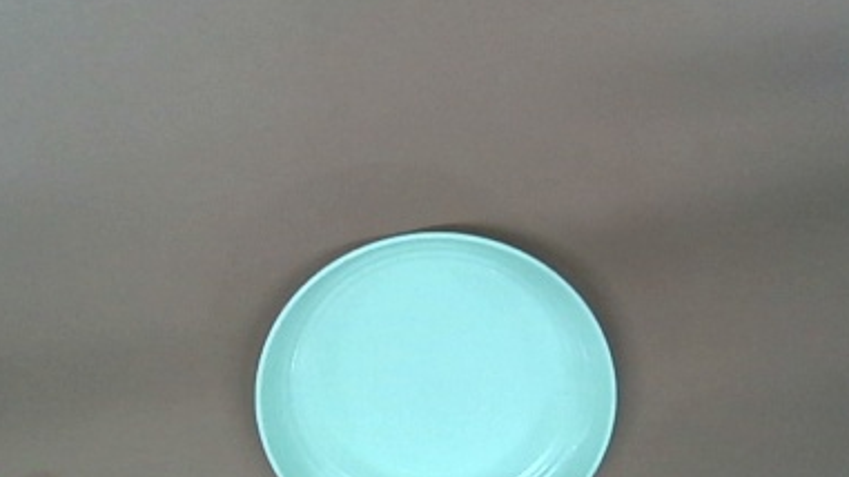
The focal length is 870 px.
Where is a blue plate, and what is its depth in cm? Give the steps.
Pixel: (437, 397)
Endpoints: (257, 395), (613, 395)
Apparent span = 613 − 257 = 356 px
Real span ≈ 19.7 cm
Depth = focal length × real span ÷ apparent span = 870 × 19.7 ÷ 356 = 48.1 cm
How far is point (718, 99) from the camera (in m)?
0.458
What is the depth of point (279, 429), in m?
0.486
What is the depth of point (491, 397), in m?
0.498
